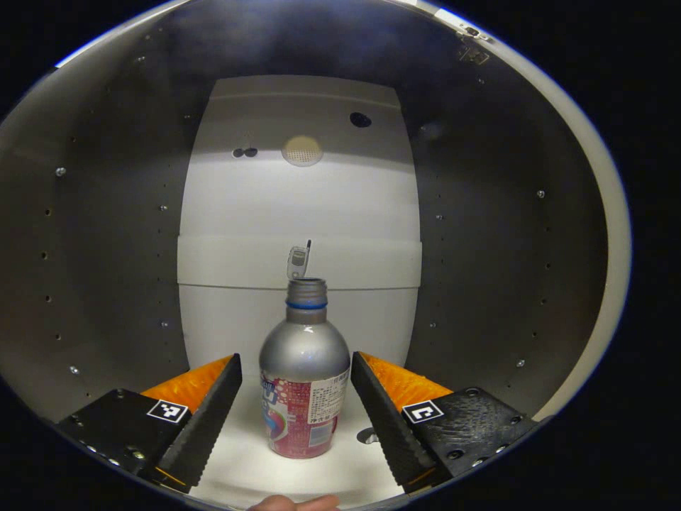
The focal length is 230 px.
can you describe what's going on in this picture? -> a silver bottle with a pinkish-red label stands on a white surface between two black and orange gripper jaws. dark curved walls surround it, with a pale panel behind, and some fingertips poke in at the bottom edge.
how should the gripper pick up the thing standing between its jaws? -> close the jaws gently around its body and keep it upright, since the top looks open.
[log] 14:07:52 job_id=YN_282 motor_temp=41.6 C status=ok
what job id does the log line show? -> YN_282
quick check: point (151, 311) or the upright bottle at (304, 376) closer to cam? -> the upright bottle at (304, 376)
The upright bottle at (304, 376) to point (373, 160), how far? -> approximately 30.5 cm
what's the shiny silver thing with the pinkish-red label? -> a bottle
